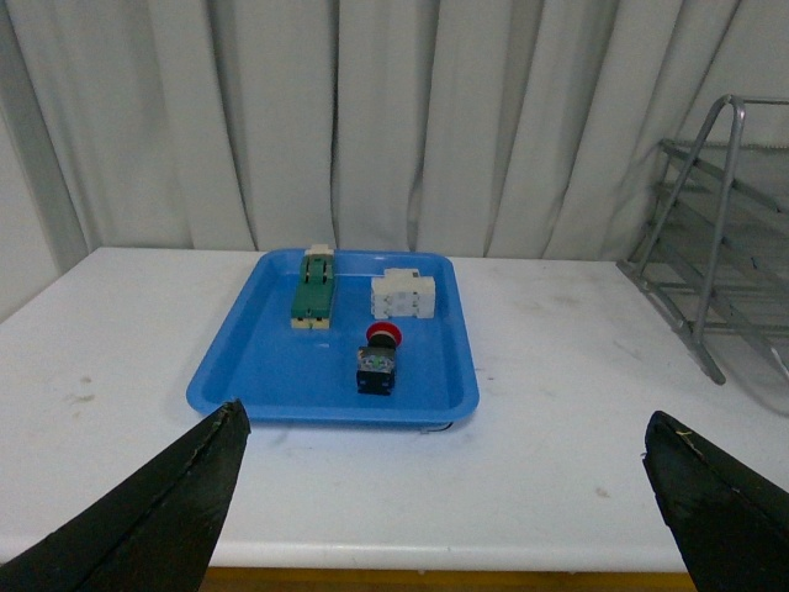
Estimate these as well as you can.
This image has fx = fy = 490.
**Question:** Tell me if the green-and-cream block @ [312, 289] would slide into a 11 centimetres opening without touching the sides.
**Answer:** Yes.

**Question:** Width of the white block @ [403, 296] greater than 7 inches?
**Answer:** No.

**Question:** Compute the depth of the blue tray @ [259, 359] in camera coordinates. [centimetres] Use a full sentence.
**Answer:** The blue tray @ [259, 359] lies at roughly 52.6 centimetres from the camera.

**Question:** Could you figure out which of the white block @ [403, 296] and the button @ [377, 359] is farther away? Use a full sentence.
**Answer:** Between the button @ [377, 359] and the white block @ [403, 296], the one that lies farther from the camera is the white block.

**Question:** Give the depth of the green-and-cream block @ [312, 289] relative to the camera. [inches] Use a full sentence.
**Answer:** The distance between the lens and the green-and-cream block @ [312, 289] is 23.7 inches.

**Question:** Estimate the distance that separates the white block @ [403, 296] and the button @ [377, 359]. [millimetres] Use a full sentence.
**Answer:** Measured point to point, the white block @ [403, 296] and the button @ [377, 359] are 132 millimetres apart.

